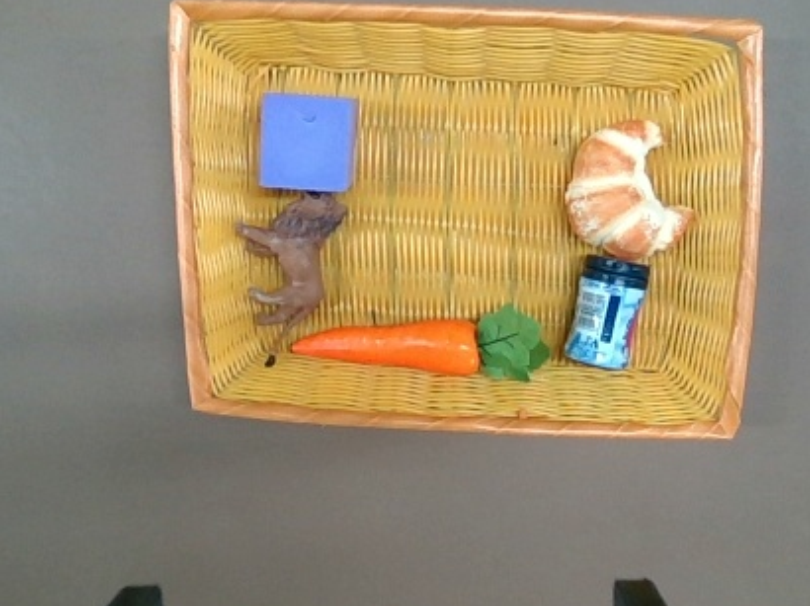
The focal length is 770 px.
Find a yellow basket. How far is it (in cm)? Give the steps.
Position in the image: (481, 99)
Edge pixels: (178, 210), (758, 229)
Size in the image = √((758 - 178)² + (229 - 210)²) = 580 px
Actual size ≈ 39.6 cm
Distance from the camera = focal length · actual size / size in the image = 770 · 39.6 / 580 = 52.6 cm
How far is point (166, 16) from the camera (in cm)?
56.2
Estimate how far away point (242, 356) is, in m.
0.57
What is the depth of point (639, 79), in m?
0.55
